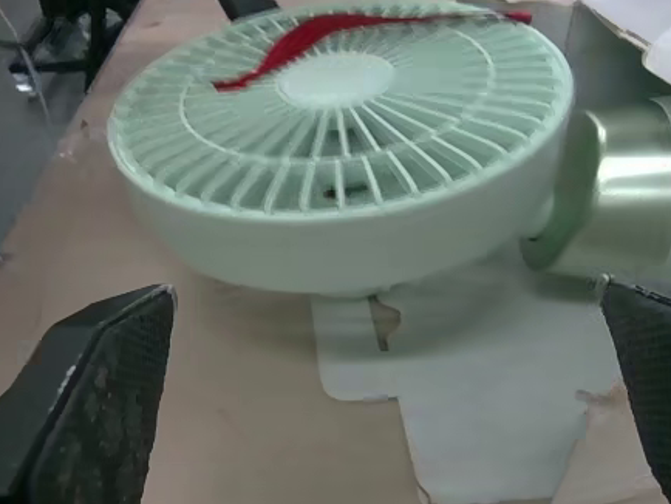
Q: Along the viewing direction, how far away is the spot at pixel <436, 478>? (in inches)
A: Roughly 6.4 in.
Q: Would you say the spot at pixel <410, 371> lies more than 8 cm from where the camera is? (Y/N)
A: Y
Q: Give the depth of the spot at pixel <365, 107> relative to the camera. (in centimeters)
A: Maybe 17.2 cm.
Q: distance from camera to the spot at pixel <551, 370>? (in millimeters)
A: That's 190 mm.
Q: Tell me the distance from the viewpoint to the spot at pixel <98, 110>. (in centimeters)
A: Somewhere near 32.5 cm.
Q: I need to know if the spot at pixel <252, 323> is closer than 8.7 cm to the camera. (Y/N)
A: N
